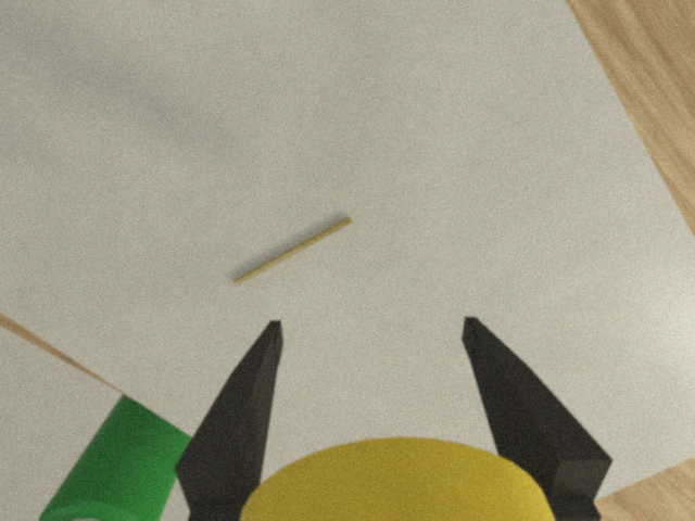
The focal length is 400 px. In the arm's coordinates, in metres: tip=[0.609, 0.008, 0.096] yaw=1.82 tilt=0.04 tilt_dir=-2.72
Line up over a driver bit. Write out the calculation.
Driver bit: at (293, 250)
Spot straight below the gripper: (366, 263)
Offset right in the picture ≈ -0.042 m
Offset up in the picture ≈ 0.012 m
Picture right, in the arm's axes = (cos(yaw), sin(yaw)) = (cos(1.82), sin(1.82)) = (-0.247, 0.969)
Picture up, in the arm's axes = (-sin(yaw), cos(yaw)) = (-0.969, -0.247)
Move = offset right × picture right + offset up × picture up = -0.042 × (-0.247, 0.969) + 0.012 × (-0.969, -0.247) = (-0.001, -0.044) m
New position = tip + move = (0.609, 0.008) + (-0.001, -0.044) = (0.608, -0.036) m
Length of the move = √((-0.001)² + (-0.044)²) = 0.044 m
Lined up before moving (within 0.02 m)? 0.044 ≥ 0.02, so no
